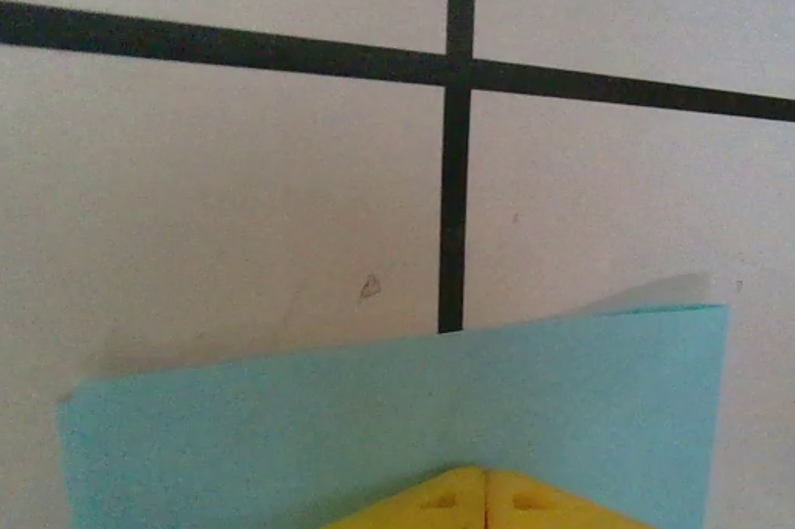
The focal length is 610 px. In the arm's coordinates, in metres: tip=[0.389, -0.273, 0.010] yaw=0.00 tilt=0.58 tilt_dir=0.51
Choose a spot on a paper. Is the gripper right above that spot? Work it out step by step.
Paper: pixel (596, 398)
Where the gripper would land: (476, 498)
Error right in the image ≈ 0.022 m
Error up in the image ≈ 0.013 m
Image right, in the arm's axes = (cos(yaw), sin(yaw)) = (cos(0.00), sin(0.00)) = (1.000, 0.000)
Image up, in the arm's axes = (-sin(yaw), cos(yaw)) = (0.000, 1.000)
Move = error right * image right + error up * image up = 0.022 * (1.000, 0.000) + 0.013 * (0.000, 1.000) = (0.022, 0.013) m
New position = tip + move = (0.389, -0.273) + (0.022, 0.013) = (0.411, -0.260) m
Length of the move = sqrt(0.022^2 + 0.013^2) = 0.026 m
Lined up (within 0.02 m)? 0.026 >= 0.02, so no
